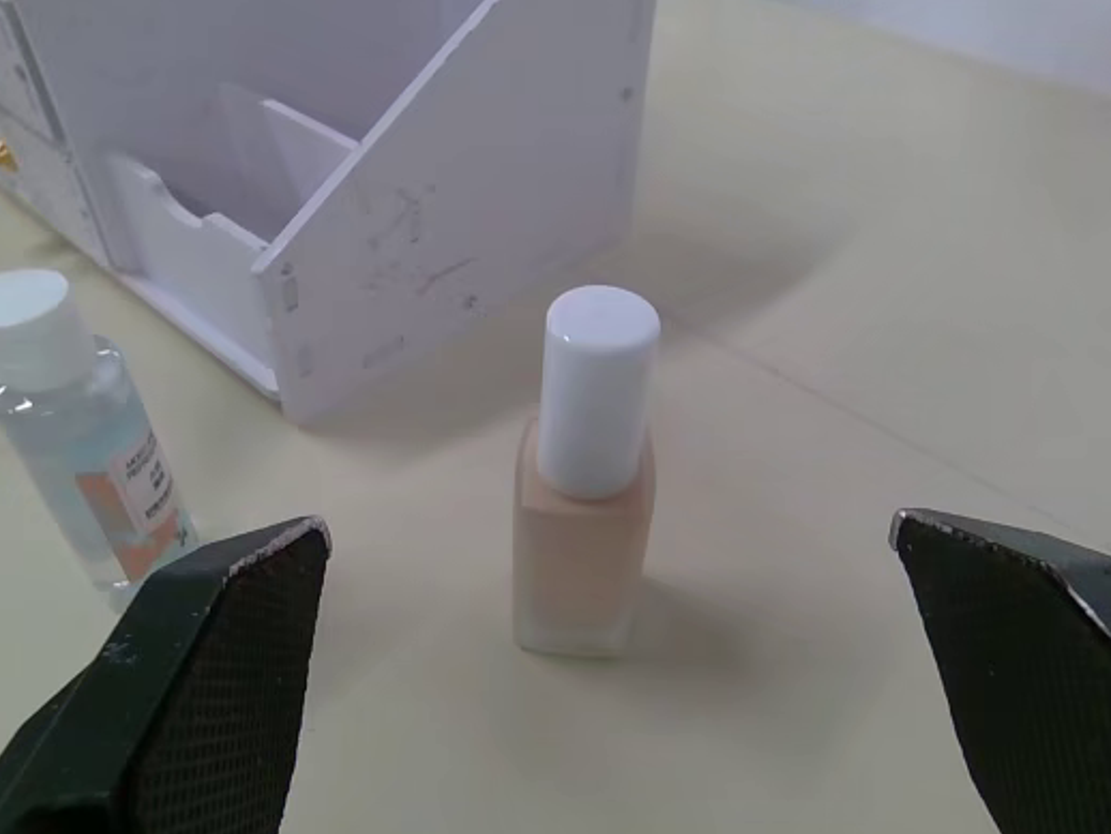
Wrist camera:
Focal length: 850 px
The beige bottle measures 32 millimetres across.
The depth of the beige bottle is 194 millimetres.
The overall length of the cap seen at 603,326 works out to 48 millimetres.
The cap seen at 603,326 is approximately 22 millimetres in width.
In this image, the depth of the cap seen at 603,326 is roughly 173 millimetres.
